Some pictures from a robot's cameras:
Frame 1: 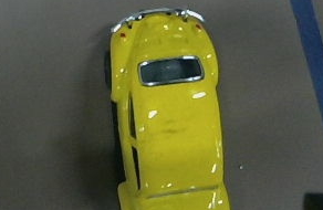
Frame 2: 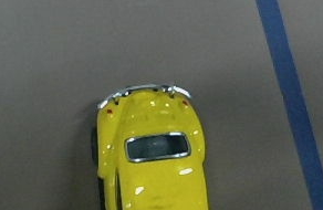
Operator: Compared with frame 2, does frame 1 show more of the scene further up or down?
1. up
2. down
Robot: 2.
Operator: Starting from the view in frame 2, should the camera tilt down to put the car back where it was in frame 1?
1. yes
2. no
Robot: 1.
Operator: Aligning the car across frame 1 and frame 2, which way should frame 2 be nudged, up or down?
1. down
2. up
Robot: 2.
